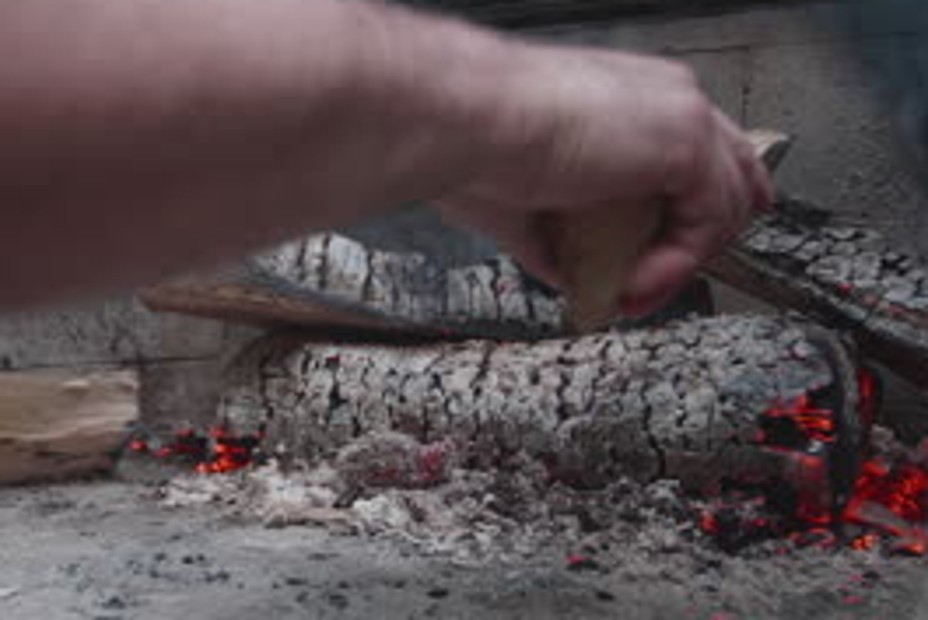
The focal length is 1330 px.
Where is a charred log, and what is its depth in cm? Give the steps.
Position in the image: (572, 404)
Edges: (222, 404), (852, 404)
Span in pixels = 852 - 222 = 630 px
Physical span ≈ 30.0 cm
Distance from the camera = focal length * physical span / span in pixels = 1330 * 30.0 / 630 = 63.3 cm
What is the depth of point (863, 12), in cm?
71.5
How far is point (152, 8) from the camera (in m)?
0.304
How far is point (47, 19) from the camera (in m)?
0.292
